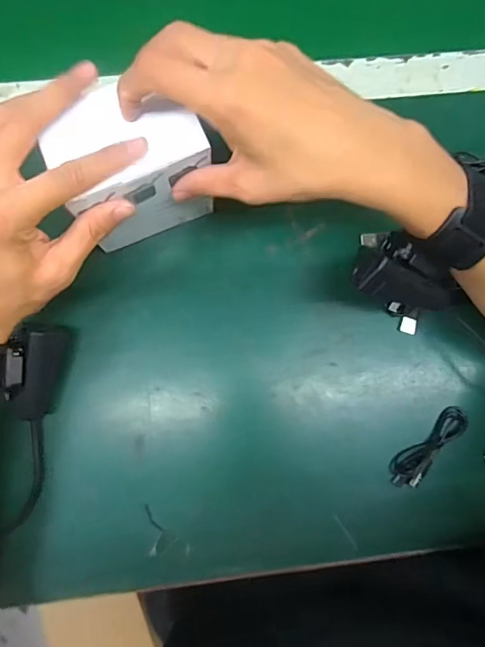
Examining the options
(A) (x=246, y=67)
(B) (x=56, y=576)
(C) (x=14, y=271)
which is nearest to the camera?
(A) (x=246, y=67)

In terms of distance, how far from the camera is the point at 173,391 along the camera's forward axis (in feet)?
1.249

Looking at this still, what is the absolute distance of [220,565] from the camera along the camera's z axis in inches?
14.30

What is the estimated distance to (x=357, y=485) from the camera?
375mm

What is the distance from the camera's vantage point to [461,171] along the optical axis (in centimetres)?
28.1

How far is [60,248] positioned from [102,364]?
0.116 metres

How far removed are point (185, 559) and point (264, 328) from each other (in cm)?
19.6

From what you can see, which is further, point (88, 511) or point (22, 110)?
point (88, 511)

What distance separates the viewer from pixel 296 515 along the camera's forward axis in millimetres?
374

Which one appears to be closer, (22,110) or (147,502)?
(22,110)

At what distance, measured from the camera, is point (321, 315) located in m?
0.392

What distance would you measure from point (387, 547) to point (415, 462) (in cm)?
7.1

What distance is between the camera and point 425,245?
29.6 cm

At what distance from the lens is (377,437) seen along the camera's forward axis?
1.252 ft

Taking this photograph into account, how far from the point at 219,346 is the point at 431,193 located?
204mm

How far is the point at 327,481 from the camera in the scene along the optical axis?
377mm

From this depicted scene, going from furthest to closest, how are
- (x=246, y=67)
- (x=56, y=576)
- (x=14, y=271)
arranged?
(x=56, y=576) > (x=14, y=271) > (x=246, y=67)

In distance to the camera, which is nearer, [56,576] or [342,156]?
[342,156]

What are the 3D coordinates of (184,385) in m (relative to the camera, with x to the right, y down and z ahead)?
(-0.048, 0.052, 0.382)

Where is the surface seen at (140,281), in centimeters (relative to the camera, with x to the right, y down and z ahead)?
(-8.6, -3.5, 38.7)

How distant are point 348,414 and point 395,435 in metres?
0.043

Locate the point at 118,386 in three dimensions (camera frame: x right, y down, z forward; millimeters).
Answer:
(-101, 52, 376)

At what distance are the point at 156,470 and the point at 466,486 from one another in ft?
0.847
